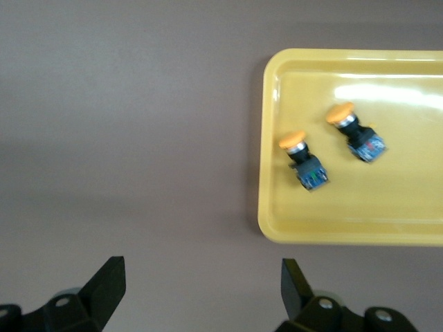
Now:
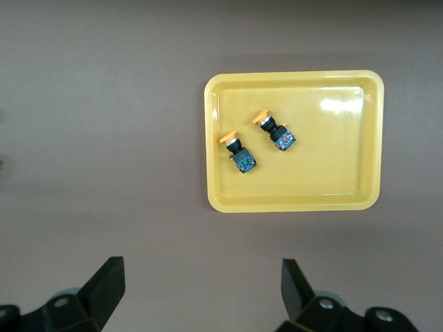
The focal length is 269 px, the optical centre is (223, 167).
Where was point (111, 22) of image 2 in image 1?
out of view
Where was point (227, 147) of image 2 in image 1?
[290, 154]
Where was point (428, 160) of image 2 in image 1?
out of view
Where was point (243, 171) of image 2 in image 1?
[308, 187]
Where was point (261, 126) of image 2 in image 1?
[341, 128]
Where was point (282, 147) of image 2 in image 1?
[366, 157]
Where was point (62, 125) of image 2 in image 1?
[57, 112]
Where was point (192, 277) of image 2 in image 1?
[226, 318]
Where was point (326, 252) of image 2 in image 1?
[404, 294]
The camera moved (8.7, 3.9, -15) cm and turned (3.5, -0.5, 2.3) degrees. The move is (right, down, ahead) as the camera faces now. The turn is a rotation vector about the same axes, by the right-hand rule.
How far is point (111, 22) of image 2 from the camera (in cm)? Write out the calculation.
In image 1: out of view, so can't triangulate
Depth by eye ≈ 51.5 cm
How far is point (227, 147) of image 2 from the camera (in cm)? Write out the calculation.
In image 1: (290, 154)
Lens distortion: small
Without the rotation = (290, 154) rotated by (-3.5, 0.5, -2.3) degrees = (292, 168)
Parallax in x = 292 − 227 = 65 px
Pixels from centre = 292 − 223 = 69 px
Depth = (focal length × move right − pixels from centre × move ahead) / parallax = (269 × 8.7 − 69 × (-15)) / 65 = (2340.3 − (-1035)) / 65 = 3375.3 / 65 = 51.9 cm
